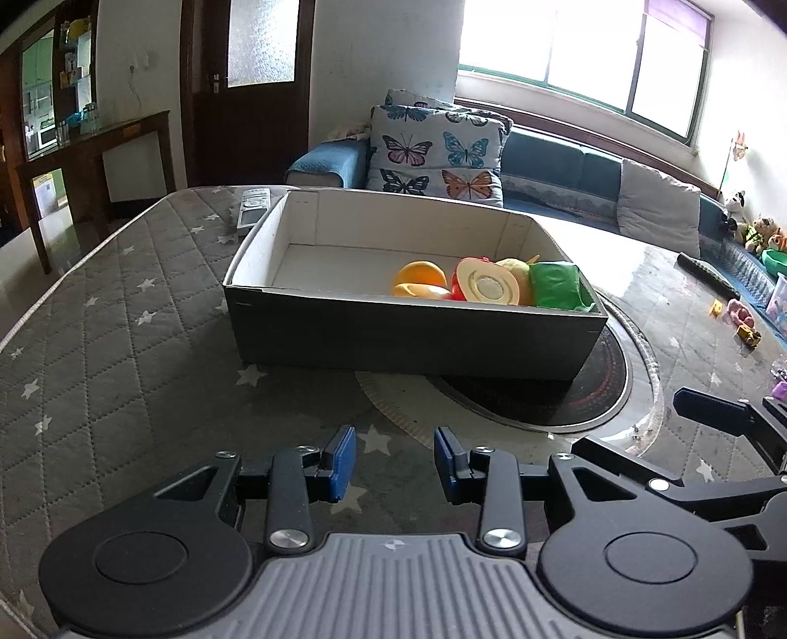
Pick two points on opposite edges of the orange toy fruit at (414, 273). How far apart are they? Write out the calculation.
Physical span ≈ 3.8 cm
Endpoints: (397, 273), (444, 275)
Apparent span = √((444 - 397)² + (275 - 273)²) = 47 px
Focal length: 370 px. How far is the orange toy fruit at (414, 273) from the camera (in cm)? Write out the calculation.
Depth = focal length × physical span / apparent span = 370 × 3.8 / 47 = 29.9 cm
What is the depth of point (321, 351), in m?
0.246
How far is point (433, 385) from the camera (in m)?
0.260
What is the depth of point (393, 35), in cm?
132.2
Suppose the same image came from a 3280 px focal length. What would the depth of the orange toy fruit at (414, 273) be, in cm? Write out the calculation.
Depth = focal length × physical span / apparent span = 3280 × 3.8 / 47 = 265.2 cm
